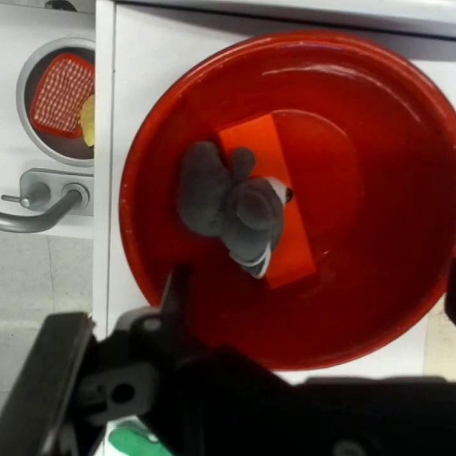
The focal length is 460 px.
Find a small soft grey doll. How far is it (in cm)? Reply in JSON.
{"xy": [230, 203], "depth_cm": 21.2}
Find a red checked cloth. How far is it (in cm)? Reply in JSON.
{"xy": [64, 90], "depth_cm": 61.1}
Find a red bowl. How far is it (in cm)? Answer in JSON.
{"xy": [373, 140], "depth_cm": 23.6}
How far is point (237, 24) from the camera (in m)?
0.232
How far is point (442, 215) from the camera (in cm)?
21.5
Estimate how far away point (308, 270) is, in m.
0.257
